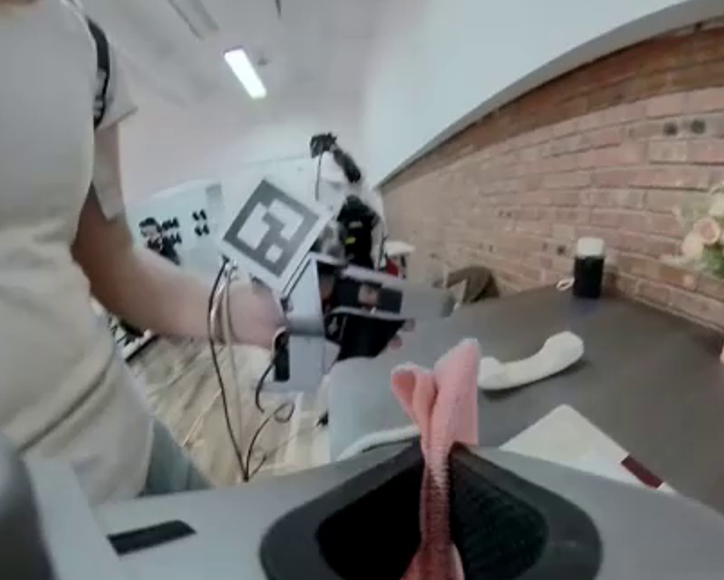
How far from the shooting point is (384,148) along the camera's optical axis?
2.760 metres

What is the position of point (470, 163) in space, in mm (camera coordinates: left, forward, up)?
(-570, 1346, 720)

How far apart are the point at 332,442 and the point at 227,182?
4.606 metres

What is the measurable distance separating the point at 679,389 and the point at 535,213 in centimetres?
85.9

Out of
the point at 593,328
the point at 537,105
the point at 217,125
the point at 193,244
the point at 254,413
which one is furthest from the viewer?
the point at 193,244

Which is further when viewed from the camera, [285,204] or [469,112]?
[469,112]

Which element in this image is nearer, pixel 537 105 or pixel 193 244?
pixel 537 105

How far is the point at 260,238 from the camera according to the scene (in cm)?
18.2

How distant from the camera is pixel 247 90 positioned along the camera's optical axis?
348.0 cm

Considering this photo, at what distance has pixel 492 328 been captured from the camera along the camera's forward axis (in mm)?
548

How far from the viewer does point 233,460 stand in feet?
4.323

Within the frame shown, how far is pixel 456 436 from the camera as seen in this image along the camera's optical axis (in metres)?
0.096

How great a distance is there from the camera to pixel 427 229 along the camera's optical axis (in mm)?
2325

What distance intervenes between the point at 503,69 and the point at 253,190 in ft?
3.415

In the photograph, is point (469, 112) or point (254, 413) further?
point (254, 413)

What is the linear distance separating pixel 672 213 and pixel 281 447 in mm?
1847

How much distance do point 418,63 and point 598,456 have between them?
208.0cm

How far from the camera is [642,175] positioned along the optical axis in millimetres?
424

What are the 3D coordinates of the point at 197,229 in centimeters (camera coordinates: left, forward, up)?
(269.5, 429.9, 97.3)

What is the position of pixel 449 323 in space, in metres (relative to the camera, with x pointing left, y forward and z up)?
(-0.209, 0.625, -0.080)

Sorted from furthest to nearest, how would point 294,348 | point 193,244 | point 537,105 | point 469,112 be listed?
point 193,244
point 469,112
point 537,105
point 294,348

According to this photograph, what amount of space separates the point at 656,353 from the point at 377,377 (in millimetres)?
529

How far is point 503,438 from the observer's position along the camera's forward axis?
0.890 ft
